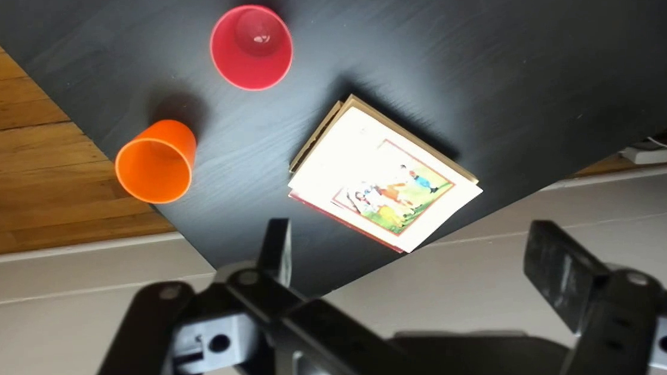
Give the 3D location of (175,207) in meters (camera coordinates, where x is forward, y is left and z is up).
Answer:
(0.580, 0.210, -0.027)

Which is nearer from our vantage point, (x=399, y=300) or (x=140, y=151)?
(x=140, y=151)

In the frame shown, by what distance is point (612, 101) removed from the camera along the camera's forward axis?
554 mm

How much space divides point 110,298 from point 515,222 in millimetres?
891

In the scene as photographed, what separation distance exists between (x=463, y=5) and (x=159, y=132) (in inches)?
14.10

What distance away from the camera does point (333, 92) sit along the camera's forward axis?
0.520 meters

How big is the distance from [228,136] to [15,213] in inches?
33.38

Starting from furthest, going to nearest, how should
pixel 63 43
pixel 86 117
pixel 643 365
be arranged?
pixel 86 117
pixel 63 43
pixel 643 365

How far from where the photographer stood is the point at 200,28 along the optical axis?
1.549 feet

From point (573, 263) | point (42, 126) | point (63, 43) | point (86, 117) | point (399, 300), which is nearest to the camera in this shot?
point (573, 263)

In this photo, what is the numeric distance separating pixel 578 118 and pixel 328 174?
1.067 ft

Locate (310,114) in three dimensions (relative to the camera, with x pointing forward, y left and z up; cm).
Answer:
(53.1, 2.8, 8.9)

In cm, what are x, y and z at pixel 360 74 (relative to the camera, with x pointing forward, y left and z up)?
(51.1, -3.1, 13.2)

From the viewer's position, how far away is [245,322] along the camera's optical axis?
11.1 centimetres

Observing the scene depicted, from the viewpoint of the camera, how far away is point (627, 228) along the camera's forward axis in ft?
3.107

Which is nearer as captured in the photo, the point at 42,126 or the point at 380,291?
the point at 380,291

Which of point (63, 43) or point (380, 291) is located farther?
point (380, 291)

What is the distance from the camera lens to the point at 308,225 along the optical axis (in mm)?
612

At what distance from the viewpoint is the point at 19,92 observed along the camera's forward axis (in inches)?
36.31

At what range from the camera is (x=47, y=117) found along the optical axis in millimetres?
953

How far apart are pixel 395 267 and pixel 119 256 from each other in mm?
640

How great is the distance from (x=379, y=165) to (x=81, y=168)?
81.5cm

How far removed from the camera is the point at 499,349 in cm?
9.2
